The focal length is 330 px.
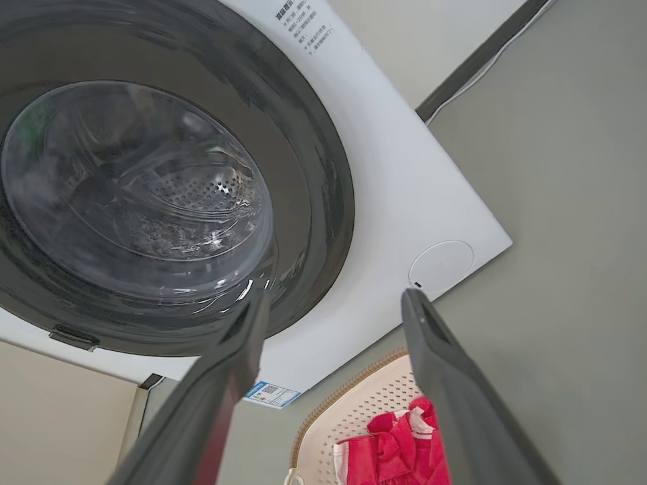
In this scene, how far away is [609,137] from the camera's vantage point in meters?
0.43

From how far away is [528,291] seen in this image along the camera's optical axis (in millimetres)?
419

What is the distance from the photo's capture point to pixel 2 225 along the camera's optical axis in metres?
0.37

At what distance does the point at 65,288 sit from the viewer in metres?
0.43

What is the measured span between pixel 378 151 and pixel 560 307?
0.28 meters

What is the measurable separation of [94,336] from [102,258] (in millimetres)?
111

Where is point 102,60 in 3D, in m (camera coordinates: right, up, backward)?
(-0.182, 0.150, -0.282)

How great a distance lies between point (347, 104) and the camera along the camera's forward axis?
13.41 inches

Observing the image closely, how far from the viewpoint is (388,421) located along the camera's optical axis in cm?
44.4

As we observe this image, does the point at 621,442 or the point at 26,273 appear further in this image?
the point at 26,273

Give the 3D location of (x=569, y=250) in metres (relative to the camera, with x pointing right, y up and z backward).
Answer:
(0.308, -0.009, -0.401)

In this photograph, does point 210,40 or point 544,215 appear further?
point 544,215

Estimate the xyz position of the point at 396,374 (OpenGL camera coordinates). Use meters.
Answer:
(0.093, -0.167, -0.404)

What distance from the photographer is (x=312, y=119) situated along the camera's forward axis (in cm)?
33.1

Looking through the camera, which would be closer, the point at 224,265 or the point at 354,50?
the point at 354,50

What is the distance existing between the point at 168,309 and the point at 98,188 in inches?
7.15

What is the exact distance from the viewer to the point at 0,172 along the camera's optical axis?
13.31 inches

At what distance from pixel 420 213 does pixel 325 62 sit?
0.673 feet

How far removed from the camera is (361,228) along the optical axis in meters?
0.42

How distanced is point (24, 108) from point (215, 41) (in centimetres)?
18.6

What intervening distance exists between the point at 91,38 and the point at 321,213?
248mm
